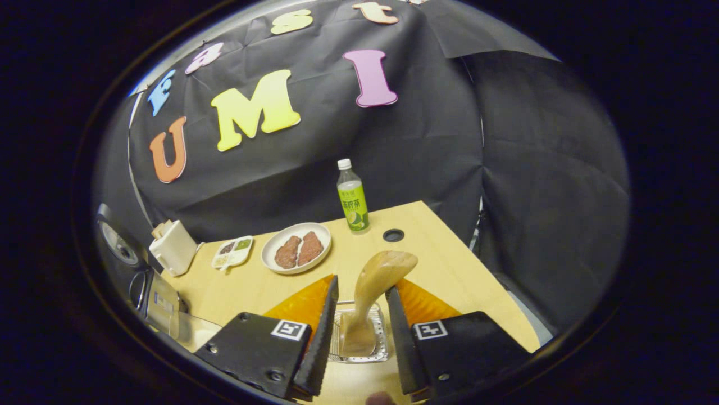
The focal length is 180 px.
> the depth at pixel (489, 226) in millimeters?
That's 735 millimeters.
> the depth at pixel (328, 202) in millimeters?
That's 696 millimeters.
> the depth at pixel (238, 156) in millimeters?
That's 552 millimeters.
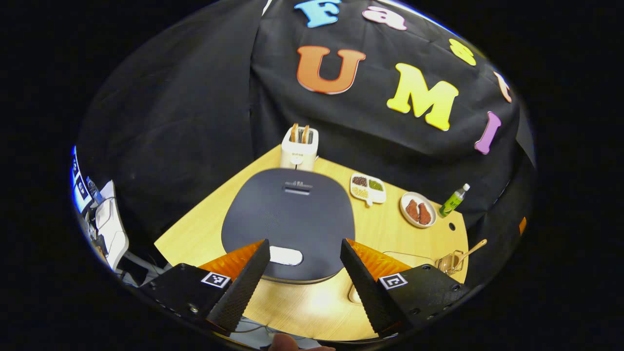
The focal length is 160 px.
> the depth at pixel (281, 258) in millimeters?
That's 169 millimeters.
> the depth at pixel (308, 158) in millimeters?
That's 460 millimeters.
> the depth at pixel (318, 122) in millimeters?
That's 689 millimeters.
